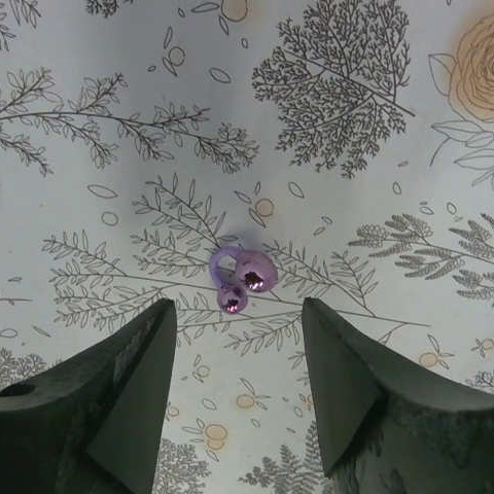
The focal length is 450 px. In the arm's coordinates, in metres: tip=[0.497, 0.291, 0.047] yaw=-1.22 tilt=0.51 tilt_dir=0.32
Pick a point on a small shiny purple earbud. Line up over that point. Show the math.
Small shiny purple earbud: pixel (256, 273)
Where the gripper would land: (238, 266)
Gap right in the picture ≈ 0.008 m
Gap up in the picture ≈ -0.003 m
Picture right, in the arm's axes = (cos(yaw), sin(yaw)) = (cos(-1.22), sin(-1.22)) = (0.344, -0.939)
Picture up, in the arm's axes = (-sin(yaw), cos(yaw)) = (0.939, 0.344)
Move = gap right · picture right + gap up · picture up = 0.008 · (0.344, -0.939) + (-0.003) · (0.939, 0.344) = (0.000, -0.009) m
Target = tip + move = (0.497, 0.291) + (0.000, -0.009) = (0.497, 0.282) m
Length of the move = √(0.000² + (-0.009)²) = 0.009 m
Lined up before moving (within 0.02 m)? 0.009 < 0.02, so yes
